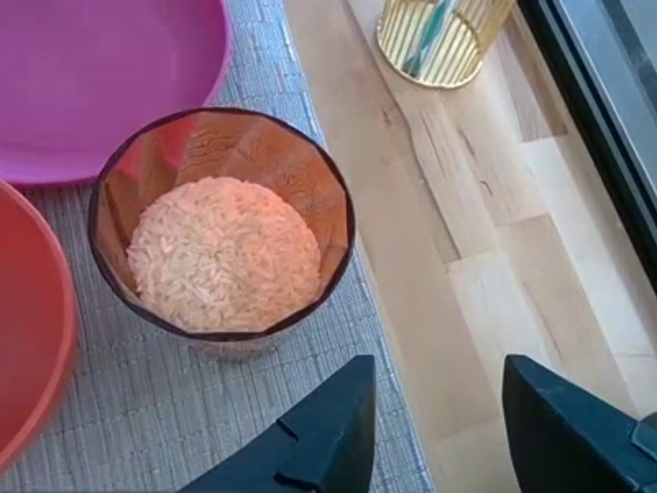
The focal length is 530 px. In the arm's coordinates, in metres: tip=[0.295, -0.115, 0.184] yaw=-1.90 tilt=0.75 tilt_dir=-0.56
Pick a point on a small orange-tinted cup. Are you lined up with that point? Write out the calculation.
Small orange-tinted cup: pixel (225, 230)
Spot straight below the gripper: (342, 459)
Gap right in the image ≈ -0.062 m
Gap up in the image ≈ 0.082 m
Image right, in the arm's axes = (cos(yaw), sin(yaw)) = (cos(-1.90), sin(-1.90)) = (-0.323, -0.946)
Image up, in the arm's axes = (-sin(yaw), cos(yaw)) = (0.946, -0.323)
Move = gap right · image right + gap up · image up = -0.062 · (-0.323, -0.946) + 0.082 · (0.946, -0.323) = (0.098, 0.032) m
Target = tip + move = (0.295, -0.115) + (0.098, 0.032) = (0.393, -0.083) m
Distance to move = √(0.098² + 0.032²) = 0.103 m
Lined up (within 0.02 m)? 0.103 ≥ 0.02, so no
